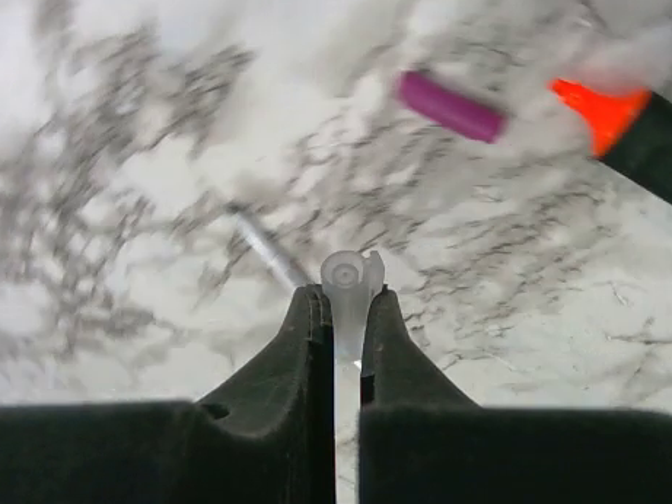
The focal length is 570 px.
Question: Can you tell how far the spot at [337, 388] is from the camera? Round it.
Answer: 33 centimetres.

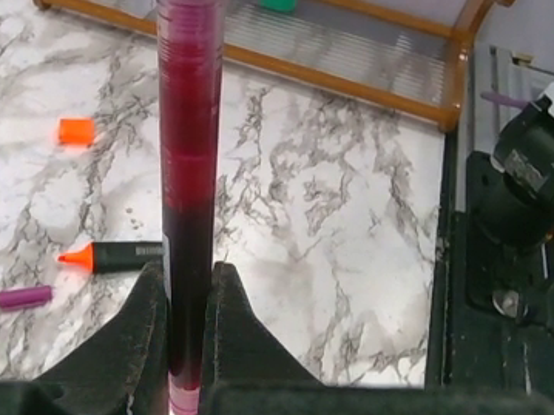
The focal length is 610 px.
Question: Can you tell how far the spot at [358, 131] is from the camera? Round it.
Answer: 66 centimetres.

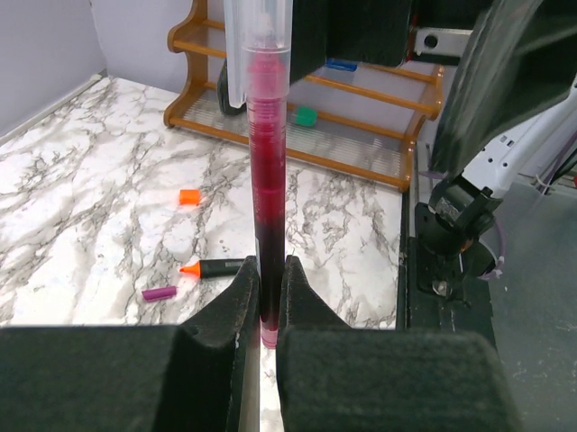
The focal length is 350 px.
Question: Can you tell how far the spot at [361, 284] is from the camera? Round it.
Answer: 52 centimetres.

